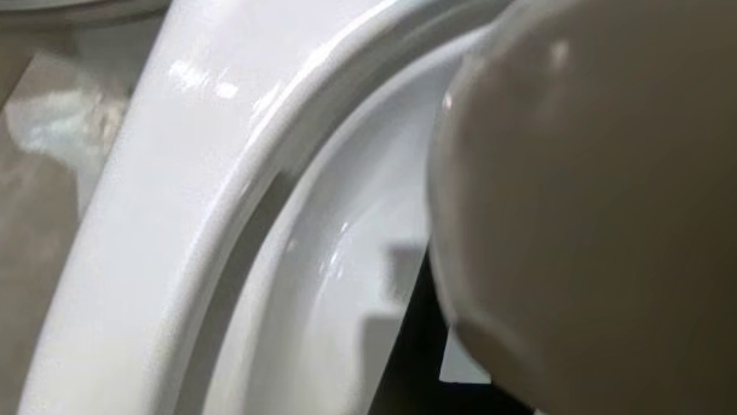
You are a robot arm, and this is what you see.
When you look at this photo, can you tell me which of the two, point (237, 87) or point (240, 275), is positioned farther away from the camera that took it?
Point (240, 275).

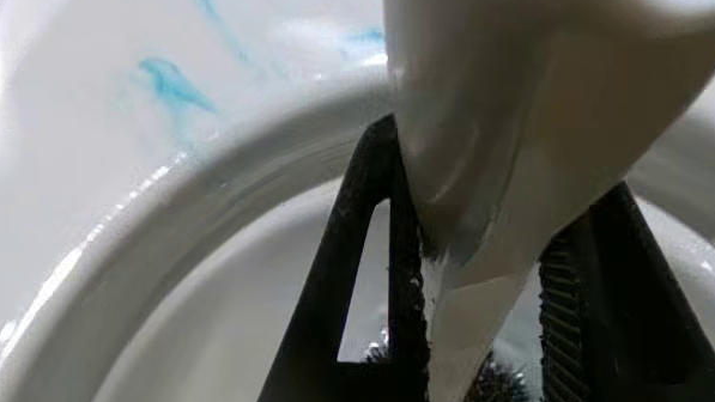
When you look at this photo, can you tell me which of the two, point (22, 365) or point (237, 201), is positioned farther away from the camera that took it?
Point (237, 201).

